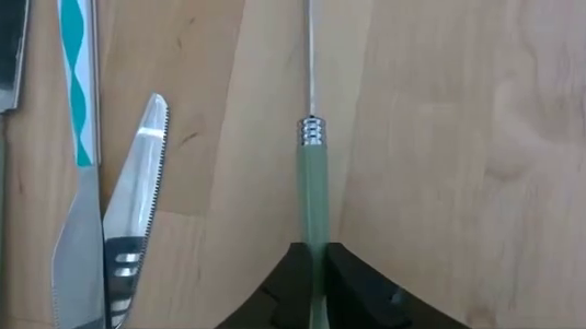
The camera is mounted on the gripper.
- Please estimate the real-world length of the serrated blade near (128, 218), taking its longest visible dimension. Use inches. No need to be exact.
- about 3 in
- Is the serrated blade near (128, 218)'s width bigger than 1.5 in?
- no
